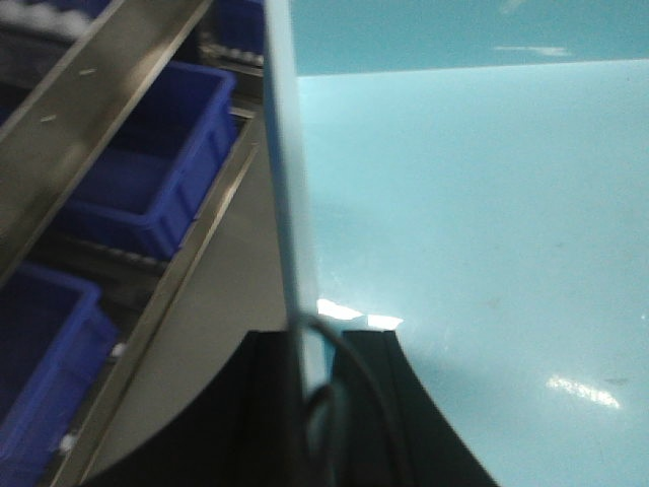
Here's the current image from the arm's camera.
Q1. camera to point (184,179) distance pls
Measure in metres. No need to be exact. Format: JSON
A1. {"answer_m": 0.89}

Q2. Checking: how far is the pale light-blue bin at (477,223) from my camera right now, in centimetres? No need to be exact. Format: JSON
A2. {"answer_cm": 21}

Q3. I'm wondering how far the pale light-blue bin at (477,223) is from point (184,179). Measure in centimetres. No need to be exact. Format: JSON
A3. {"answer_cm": 75}

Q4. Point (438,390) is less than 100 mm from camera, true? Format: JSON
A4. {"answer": false}

